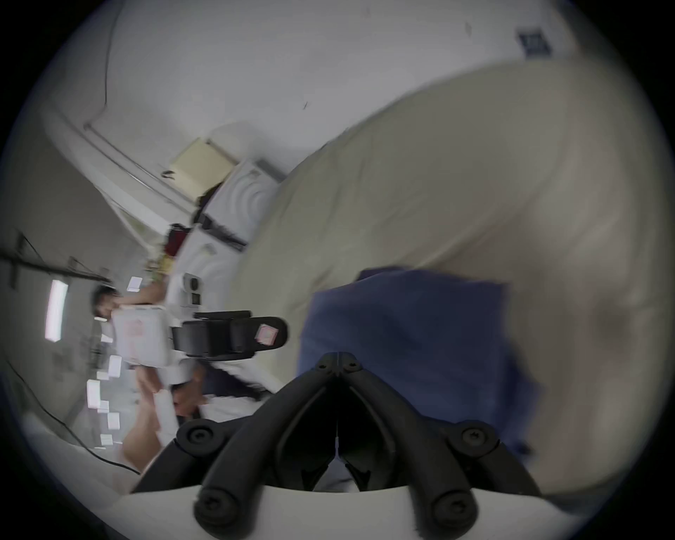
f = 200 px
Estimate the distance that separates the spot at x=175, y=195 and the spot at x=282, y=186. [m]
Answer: Close to 1.341 m.
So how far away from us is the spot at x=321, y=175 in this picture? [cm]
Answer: Roughly 70.2 cm.
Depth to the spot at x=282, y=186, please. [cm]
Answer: The camera is 132.4 cm from the spot at x=282, y=186.
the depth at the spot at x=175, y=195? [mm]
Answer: 1550 mm or so.
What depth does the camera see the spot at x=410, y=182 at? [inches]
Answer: The depth is 11.1 in.
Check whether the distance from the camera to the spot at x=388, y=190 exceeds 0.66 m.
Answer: no
